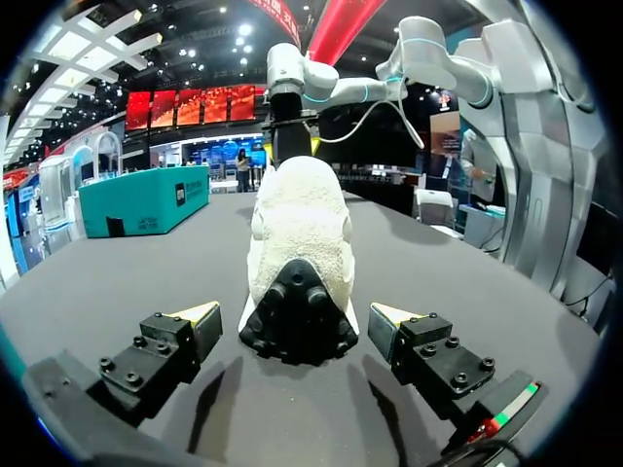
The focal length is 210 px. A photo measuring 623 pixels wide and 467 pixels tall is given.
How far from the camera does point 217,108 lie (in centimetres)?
414.9

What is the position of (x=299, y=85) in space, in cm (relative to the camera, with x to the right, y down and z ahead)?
(-1.2, -34.5, 39.1)

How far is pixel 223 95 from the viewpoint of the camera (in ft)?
13.34

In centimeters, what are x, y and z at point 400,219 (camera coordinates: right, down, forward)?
(24.9, -3.5, 49.6)

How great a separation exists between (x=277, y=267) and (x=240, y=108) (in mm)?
5497

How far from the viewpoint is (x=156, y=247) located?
0.987 feet

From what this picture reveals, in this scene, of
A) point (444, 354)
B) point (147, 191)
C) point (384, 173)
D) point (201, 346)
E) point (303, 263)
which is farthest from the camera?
point (384, 173)

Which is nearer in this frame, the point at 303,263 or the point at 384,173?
the point at 303,263

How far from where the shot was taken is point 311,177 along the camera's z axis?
10.7 centimetres

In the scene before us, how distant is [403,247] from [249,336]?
0.28m

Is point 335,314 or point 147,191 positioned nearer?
point 335,314

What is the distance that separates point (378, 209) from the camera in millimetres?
601

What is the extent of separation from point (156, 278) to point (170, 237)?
0.559 feet

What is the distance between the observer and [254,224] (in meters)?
0.12

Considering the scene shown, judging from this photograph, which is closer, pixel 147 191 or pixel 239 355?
pixel 239 355

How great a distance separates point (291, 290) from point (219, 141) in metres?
5.42

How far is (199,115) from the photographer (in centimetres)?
405.5

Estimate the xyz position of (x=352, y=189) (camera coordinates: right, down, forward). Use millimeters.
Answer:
(595, -541, 2463)

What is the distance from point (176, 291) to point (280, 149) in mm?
345

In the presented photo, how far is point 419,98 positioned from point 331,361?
5175 millimetres

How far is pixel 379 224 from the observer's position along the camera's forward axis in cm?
45.1

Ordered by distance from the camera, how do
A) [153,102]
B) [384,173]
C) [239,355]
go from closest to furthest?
[239,355], [384,173], [153,102]

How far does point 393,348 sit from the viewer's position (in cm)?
6.7
